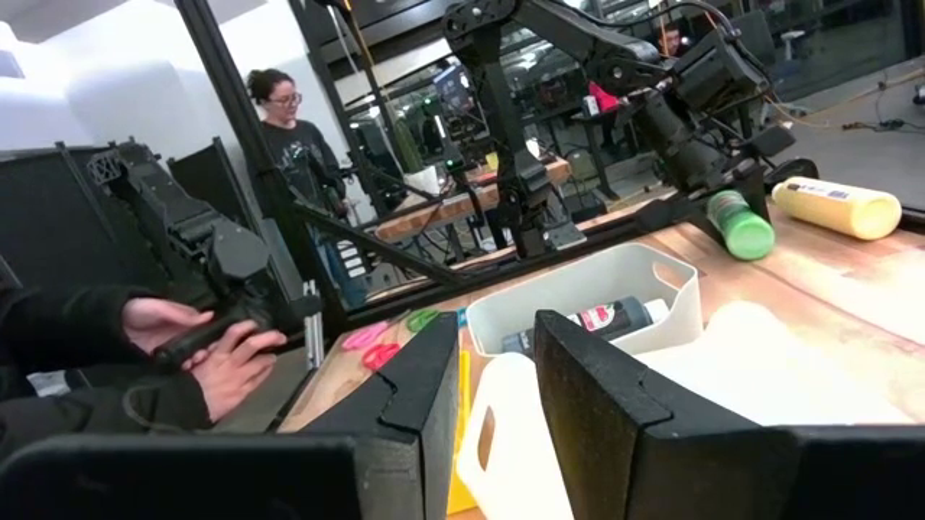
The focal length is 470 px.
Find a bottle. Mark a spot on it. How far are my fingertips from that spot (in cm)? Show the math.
Where the fingertips would meet: pixel (505, 341), depth ≈ 10.9 cm
Bottle: pixel (740, 224), depth ≈ 52.0 cm
Ahead = object depth - fingertip depth = 52.0 - 10.9 = 41.1 cm
Right of the fingertips ≈ 30.1 cm
Down from the fingertips ≈ -5.9 cm
Total distance = √(ahead² + right² + down²) = √(41.1² + 30.1² + (-5.9)²) = 51.3 cm
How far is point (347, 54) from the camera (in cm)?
283.9
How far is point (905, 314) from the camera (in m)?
0.364
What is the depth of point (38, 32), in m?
2.494
